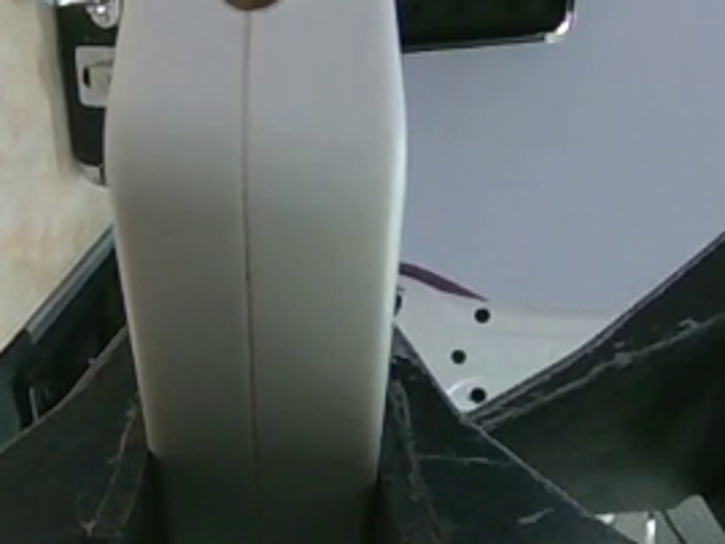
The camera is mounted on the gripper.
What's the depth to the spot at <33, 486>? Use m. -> 0.088 meters.
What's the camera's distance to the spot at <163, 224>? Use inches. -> 3.0 inches.
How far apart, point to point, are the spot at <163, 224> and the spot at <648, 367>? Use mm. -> 128 millimeters.
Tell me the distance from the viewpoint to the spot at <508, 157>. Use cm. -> 84.5 centimeters.
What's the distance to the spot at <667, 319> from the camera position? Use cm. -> 19.0 centimeters.
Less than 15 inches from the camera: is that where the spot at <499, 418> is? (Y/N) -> Y.
